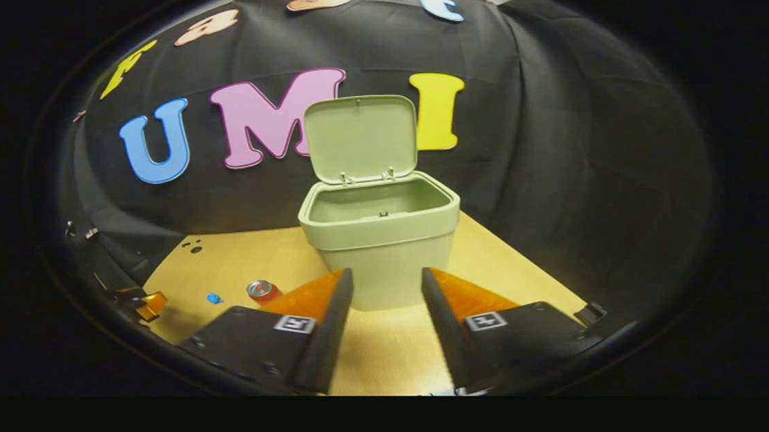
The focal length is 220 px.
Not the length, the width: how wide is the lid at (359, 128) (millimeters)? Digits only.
212

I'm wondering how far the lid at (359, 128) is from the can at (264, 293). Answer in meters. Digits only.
0.393

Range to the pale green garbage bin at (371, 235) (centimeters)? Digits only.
25.0

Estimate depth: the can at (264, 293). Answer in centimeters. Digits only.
31.2

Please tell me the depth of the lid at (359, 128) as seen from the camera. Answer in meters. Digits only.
0.392

